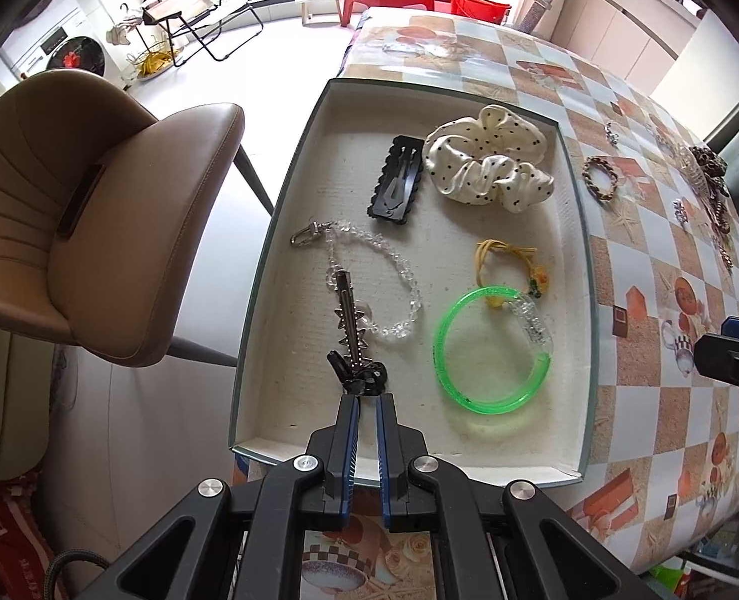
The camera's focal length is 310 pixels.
How far would I have to move to get from the spot at pixel x=358, y=194 to the spot at pixel x=528, y=251 in a straight line in cm? Round it. Tell me briefly. Answer: The distance is about 13 centimeters.
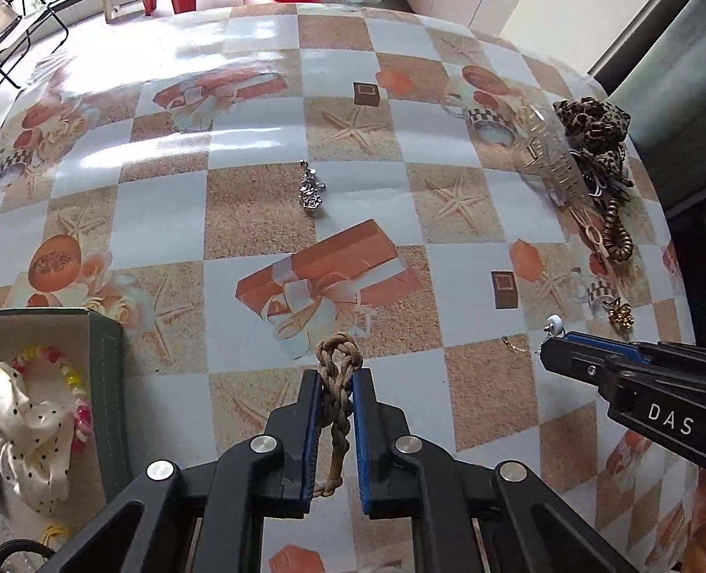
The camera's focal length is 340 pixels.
How far would I have to move to get from the spot at pixel x=226, y=201 to the spot at pixel x=431, y=281 in a straight line in cm? Round it. Tell me briefly. Answer: The distance is about 13 centimeters.
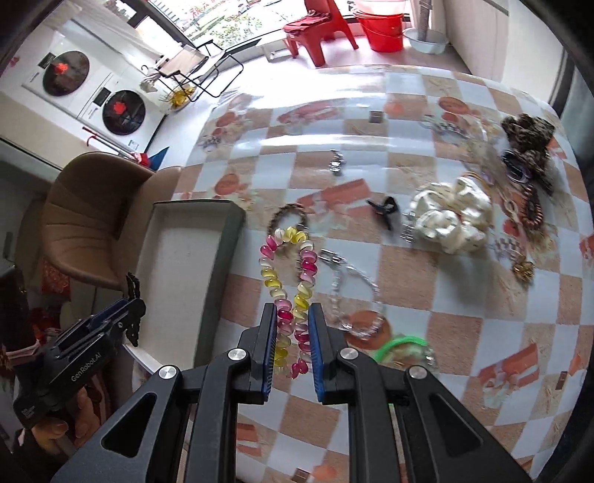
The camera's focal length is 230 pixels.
How far would I have to move to get from the spot at pixel x=133, y=268 to the spot at pixel x=359, y=376 in a straight line in cm? Round it. Tell me briefly. Answer: The distance is about 78 centimeters.
